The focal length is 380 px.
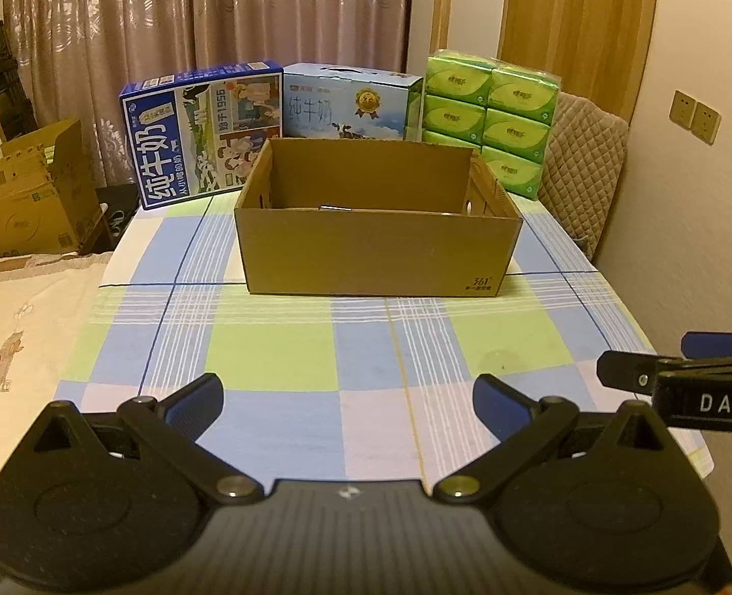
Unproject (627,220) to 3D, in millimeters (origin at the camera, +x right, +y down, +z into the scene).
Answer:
(803, -224, 944)

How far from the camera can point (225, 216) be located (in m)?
0.608

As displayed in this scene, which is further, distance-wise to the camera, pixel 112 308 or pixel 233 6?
pixel 233 6

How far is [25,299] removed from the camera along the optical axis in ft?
2.514

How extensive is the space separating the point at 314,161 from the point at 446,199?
232 millimetres

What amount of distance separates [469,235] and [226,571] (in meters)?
0.426

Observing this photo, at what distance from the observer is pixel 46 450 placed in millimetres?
61

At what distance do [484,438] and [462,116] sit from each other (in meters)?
0.604

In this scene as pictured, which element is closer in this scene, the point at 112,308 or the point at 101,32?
the point at 112,308

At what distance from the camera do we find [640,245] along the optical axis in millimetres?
902

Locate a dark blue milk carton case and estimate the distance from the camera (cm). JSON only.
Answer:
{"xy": [200, 132], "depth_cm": 55.6}

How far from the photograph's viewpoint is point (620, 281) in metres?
1.006

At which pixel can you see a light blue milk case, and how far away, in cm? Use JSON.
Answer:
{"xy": [348, 103], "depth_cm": 62.1}

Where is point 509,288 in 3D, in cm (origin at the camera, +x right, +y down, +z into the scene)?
(20.7, -1.2, 52.3)

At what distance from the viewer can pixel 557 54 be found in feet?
2.310

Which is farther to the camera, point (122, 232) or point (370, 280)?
point (122, 232)

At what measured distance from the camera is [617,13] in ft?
2.009

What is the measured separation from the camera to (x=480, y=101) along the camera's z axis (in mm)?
641

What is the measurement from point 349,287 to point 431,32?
103.6cm

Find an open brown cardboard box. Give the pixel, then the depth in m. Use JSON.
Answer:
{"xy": [376, 246], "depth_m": 0.433}
